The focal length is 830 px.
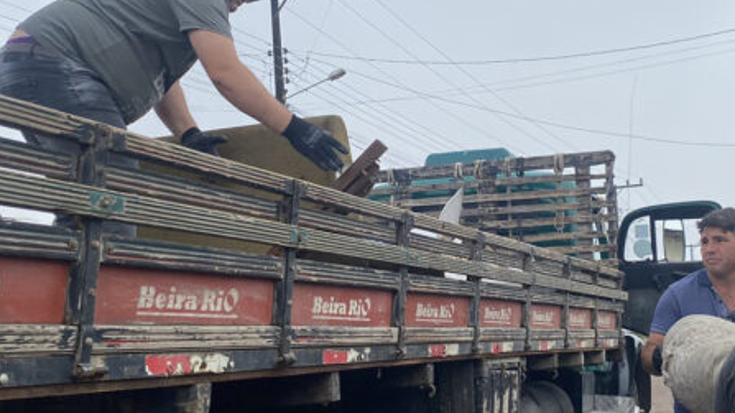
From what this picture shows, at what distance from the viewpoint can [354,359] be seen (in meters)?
2.85

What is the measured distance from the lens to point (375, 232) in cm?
306

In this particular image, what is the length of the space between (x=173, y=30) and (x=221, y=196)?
102cm

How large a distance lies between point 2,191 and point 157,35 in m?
1.46

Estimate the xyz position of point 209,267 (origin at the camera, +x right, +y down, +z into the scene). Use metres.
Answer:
(-0.41, 0.16, 2.22)

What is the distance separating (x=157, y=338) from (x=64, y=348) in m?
0.27

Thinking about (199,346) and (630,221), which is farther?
(630,221)

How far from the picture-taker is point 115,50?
3.02 m

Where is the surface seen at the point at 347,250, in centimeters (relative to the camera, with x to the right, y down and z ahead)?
(-6, 15, 285)

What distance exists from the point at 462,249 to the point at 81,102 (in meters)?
1.73

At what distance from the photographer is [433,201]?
907 cm

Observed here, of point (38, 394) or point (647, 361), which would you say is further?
point (647, 361)

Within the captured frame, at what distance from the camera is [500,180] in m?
9.00

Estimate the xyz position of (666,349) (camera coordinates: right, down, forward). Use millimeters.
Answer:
(992, 474, 2683)

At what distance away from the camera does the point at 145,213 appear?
205cm

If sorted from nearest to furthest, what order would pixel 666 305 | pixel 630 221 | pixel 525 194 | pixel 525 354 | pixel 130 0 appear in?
pixel 130 0 → pixel 666 305 → pixel 525 354 → pixel 630 221 → pixel 525 194

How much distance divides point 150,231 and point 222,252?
88cm

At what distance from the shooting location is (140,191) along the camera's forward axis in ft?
6.81

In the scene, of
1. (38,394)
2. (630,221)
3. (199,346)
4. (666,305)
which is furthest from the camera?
(630,221)

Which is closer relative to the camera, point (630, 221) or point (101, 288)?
point (101, 288)

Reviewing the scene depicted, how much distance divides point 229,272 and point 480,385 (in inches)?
76.6

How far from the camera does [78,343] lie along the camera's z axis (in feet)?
6.04

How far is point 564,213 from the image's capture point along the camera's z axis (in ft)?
28.8
